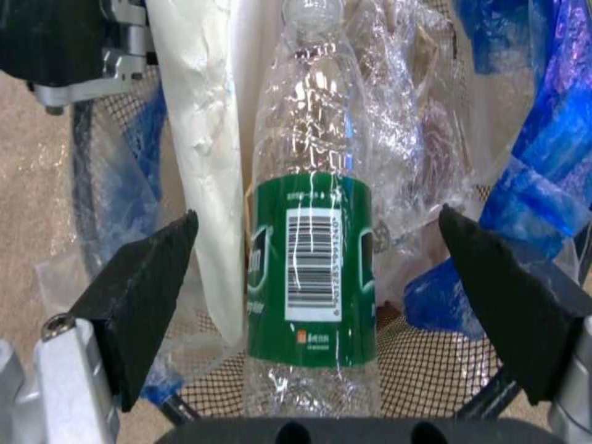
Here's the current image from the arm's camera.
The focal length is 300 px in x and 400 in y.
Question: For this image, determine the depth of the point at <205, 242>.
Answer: 15.3cm

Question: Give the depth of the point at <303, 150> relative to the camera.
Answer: 12.5cm

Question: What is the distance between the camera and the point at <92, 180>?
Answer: 14.8cm

